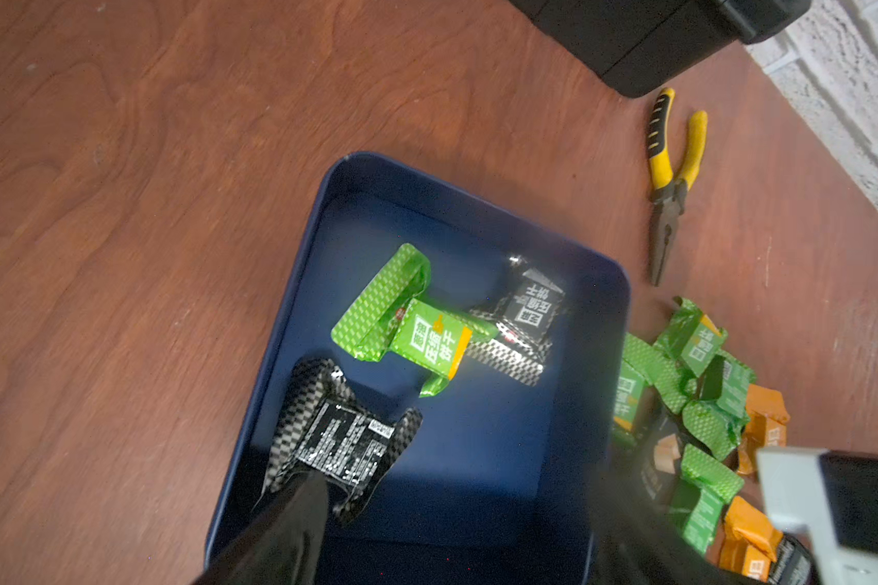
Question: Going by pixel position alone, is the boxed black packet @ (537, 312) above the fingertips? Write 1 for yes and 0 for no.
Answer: 1

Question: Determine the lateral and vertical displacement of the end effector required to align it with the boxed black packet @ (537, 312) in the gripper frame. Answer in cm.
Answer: 5.0 cm right; 3.0 cm down

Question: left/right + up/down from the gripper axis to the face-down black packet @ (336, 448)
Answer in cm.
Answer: 6.5 cm left; 6.6 cm down

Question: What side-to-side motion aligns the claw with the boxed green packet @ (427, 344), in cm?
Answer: 1.9 cm left

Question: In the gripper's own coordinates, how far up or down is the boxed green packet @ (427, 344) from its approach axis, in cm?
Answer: 3.2 cm down

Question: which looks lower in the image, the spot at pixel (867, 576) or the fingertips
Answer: The spot at pixel (867, 576)

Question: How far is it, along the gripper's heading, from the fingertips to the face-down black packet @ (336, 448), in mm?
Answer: Around 63 mm

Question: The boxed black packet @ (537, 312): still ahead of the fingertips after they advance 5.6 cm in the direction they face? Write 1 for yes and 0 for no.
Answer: 1

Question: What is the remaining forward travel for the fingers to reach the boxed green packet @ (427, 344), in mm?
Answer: Around 102 mm

